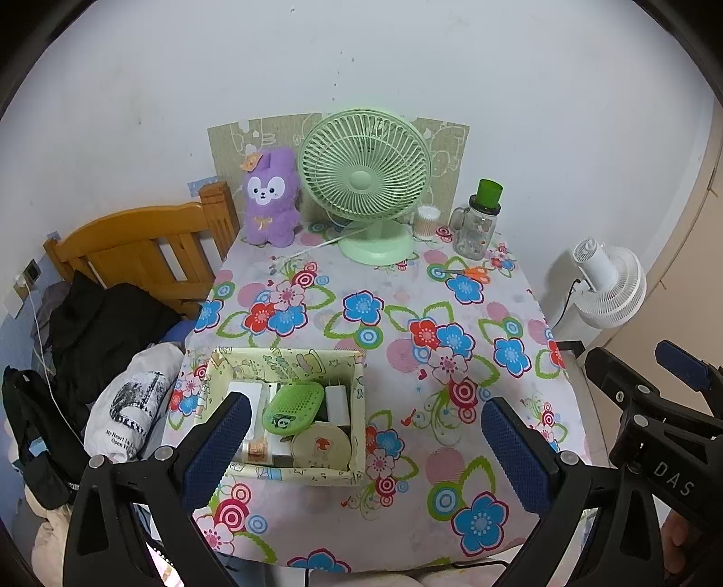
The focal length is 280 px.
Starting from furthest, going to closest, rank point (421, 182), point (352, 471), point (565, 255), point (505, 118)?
point (565, 255) → point (505, 118) → point (421, 182) → point (352, 471)

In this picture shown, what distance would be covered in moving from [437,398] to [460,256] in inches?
14.32

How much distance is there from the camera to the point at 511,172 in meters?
0.570

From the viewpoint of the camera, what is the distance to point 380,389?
0.409 metres

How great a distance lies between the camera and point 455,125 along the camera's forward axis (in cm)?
49.2

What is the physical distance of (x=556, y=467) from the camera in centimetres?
6.0

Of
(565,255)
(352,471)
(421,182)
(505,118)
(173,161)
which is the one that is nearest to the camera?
(352,471)

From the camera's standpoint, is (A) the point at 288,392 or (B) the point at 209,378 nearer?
(B) the point at 209,378

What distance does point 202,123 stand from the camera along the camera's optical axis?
445 millimetres

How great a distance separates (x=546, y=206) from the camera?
25.03 inches

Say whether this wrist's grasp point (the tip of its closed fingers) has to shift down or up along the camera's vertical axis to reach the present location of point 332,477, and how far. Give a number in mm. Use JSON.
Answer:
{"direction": "down", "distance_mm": 127}

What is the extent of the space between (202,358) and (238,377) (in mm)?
115

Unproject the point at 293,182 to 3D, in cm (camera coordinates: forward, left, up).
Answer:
(54.1, 15.5, 28.8)

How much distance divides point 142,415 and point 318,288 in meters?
0.500

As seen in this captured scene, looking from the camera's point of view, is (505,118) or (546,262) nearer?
(505,118)

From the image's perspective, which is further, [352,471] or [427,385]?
[427,385]

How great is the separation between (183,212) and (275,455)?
63.3cm

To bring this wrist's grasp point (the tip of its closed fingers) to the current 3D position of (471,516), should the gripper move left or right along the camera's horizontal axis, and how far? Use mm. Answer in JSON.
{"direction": "right", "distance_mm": 147}

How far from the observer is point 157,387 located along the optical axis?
1.675 ft

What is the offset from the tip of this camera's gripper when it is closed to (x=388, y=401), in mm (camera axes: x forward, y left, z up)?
(267, -36, -94)

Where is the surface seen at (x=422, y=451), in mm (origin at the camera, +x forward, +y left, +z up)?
(348, -81, -191)

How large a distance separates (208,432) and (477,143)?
0.705 meters

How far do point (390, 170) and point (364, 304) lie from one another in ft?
0.802

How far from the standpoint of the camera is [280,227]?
57.9cm

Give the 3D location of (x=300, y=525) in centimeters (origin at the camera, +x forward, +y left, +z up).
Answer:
(27.5, 8.2, -27.1)

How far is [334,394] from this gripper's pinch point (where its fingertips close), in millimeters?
230

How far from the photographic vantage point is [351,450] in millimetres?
305
